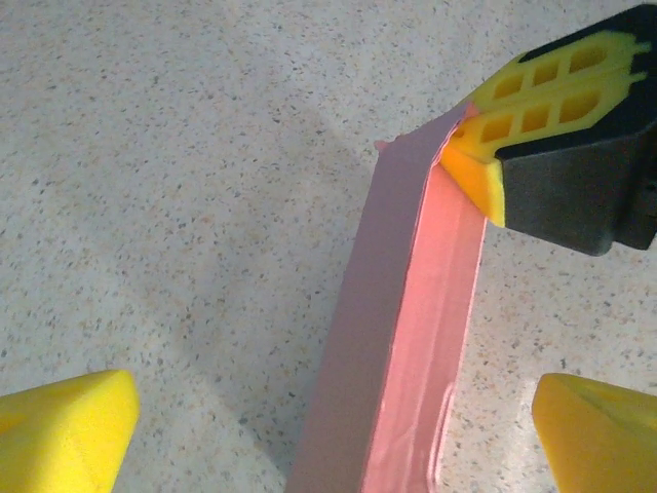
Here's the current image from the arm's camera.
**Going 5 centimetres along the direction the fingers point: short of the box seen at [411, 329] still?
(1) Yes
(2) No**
2

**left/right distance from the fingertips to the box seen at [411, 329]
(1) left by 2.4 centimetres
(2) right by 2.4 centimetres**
2

